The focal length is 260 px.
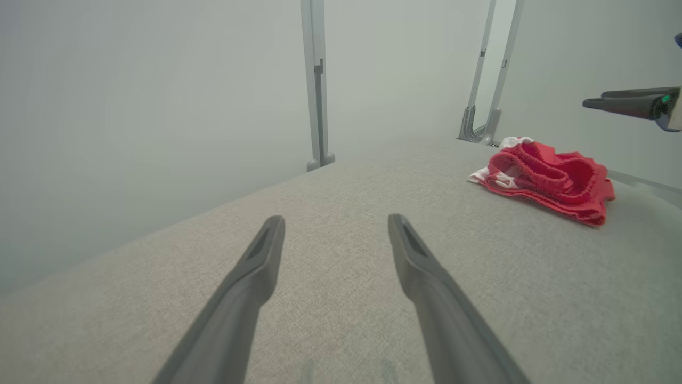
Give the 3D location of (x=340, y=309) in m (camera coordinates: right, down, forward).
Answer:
(0.001, 0.076, 0.192)

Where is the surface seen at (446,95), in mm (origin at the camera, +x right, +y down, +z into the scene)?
(479, -496, 1163)

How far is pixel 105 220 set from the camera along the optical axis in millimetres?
498

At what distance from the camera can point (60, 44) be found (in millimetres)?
366

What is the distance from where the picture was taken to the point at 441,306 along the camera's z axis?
0.223 feet

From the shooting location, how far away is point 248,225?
0.290 m

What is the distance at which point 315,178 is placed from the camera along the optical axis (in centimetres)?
39.5

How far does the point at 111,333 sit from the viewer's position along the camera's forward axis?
0.179 meters

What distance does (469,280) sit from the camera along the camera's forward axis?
8.41 inches

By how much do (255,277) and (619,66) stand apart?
4.171 ft

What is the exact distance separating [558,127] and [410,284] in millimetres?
1360

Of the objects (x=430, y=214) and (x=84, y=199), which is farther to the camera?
(x=84, y=199)

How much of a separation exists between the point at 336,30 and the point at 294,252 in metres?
0.655

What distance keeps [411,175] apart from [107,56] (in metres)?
0.526

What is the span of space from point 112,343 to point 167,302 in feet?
0.133

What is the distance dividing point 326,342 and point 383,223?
139 mm

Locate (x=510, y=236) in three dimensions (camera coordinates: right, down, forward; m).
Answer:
(0.173, 0.031, 0.262)

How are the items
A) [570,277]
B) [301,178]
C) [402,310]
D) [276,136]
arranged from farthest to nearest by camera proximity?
[276,136]
[301,178]
[570,277]
[402,310]

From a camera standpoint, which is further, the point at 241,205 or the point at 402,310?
the point at 241,205

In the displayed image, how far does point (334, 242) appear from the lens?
0.256 metres

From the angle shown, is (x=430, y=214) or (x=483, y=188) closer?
(x=430, y=214)

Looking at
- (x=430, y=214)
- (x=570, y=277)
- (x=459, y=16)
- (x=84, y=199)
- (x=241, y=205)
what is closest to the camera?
(x=570, y=277)

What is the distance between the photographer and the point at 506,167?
32.9 cm
